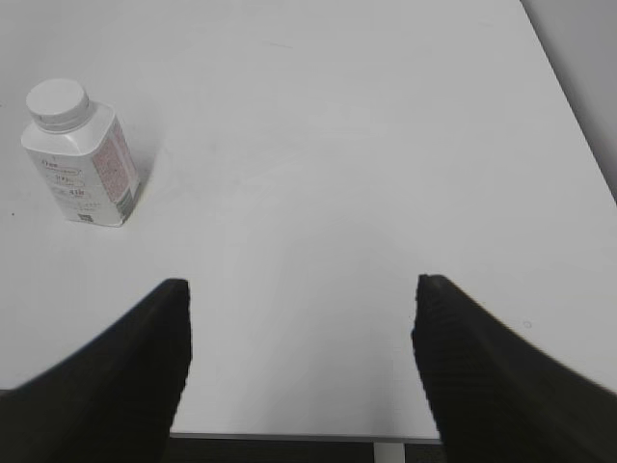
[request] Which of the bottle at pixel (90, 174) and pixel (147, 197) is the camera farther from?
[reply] pixel (147, 197)
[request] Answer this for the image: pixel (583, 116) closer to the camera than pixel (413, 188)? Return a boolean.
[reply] false
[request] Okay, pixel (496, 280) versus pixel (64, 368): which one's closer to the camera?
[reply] pixel (64, 368)
